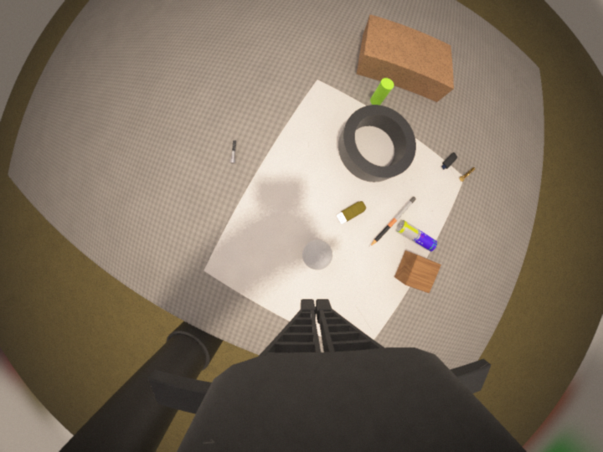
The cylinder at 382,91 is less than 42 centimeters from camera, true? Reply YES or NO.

YES

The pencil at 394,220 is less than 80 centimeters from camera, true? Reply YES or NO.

YES

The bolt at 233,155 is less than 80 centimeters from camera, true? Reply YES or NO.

YES

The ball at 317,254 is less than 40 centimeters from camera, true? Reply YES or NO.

YES

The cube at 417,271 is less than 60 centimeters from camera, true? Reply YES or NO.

YES

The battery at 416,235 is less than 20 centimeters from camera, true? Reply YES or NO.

NO

